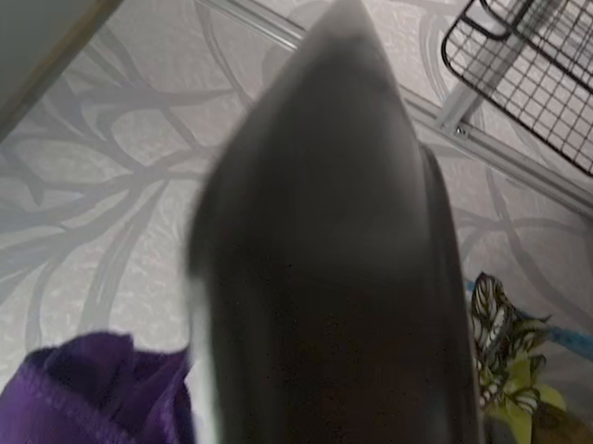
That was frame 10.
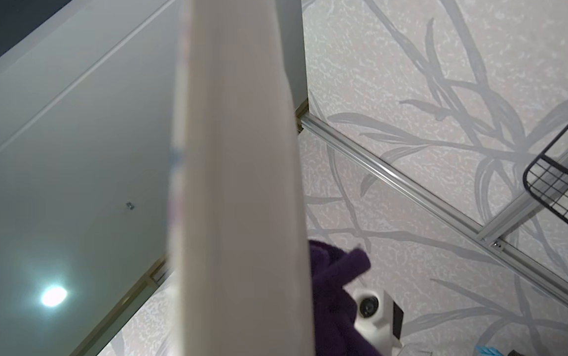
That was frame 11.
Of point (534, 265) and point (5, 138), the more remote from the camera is point (5, 138).
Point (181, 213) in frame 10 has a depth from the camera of 847 mm.
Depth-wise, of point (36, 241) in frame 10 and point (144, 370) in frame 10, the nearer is point (144, 370) in frame 10.
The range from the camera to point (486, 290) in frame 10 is 621 mm.
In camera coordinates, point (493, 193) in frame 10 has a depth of 839 mm.
